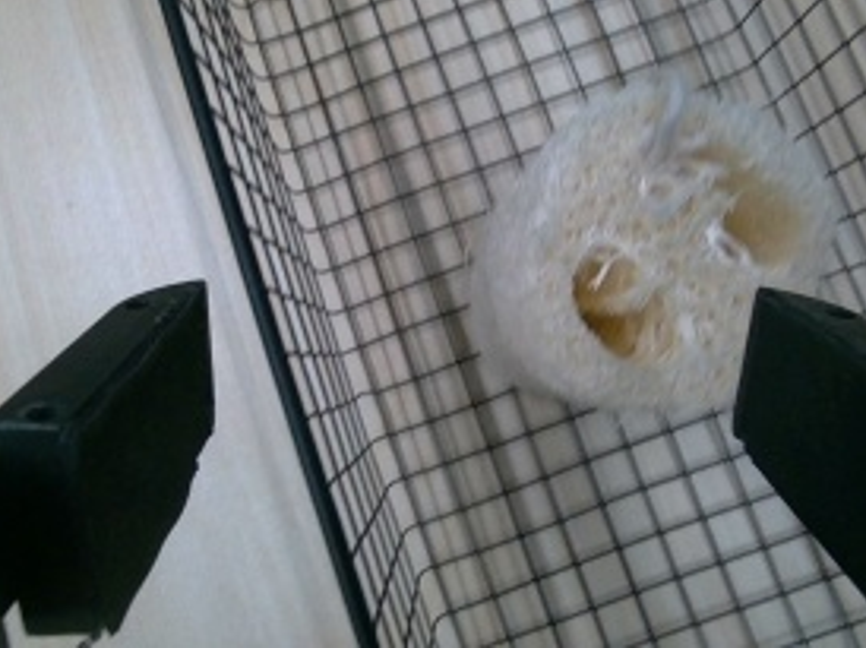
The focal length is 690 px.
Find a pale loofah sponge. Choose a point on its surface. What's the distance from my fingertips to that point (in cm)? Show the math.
Where the fingertips would meet: at (461, 308), depth ~ 11.2 cm
Pale loofah sponge: at (665, 213), depth ~ 12.6 cm
Forward = object depth - fingertip depth = 12.6 - 11.2 = 1.4 cm
Right of the fingertips ~ 3.8 cm
Down from the fingertips ~ -1.7 cm
Distance = sqrt(forward**2 + right**2 + down**2) = sqrt(1.4**2 + 3.8**2 + (-1.7)**2) = 4.4 cm
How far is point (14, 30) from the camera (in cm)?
23.1
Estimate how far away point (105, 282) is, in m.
0.218
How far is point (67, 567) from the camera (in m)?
0.065
